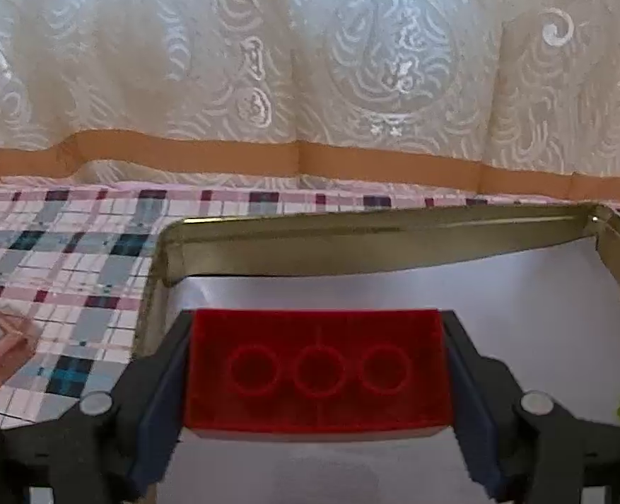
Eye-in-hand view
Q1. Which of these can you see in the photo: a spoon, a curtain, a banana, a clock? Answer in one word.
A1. Curtain

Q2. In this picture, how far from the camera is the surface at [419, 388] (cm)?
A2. Looks like 10.1 cm.

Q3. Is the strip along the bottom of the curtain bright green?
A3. No, the strip along the bottom of the curtain is orange-brown.

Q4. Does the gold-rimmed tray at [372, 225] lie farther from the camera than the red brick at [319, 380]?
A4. yes

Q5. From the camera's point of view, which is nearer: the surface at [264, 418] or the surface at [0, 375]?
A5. Closer: the surface at [264, 418]

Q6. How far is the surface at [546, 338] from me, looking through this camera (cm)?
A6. About 21.7 cm.

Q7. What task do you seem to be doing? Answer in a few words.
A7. Moving a toy brick with the gripper

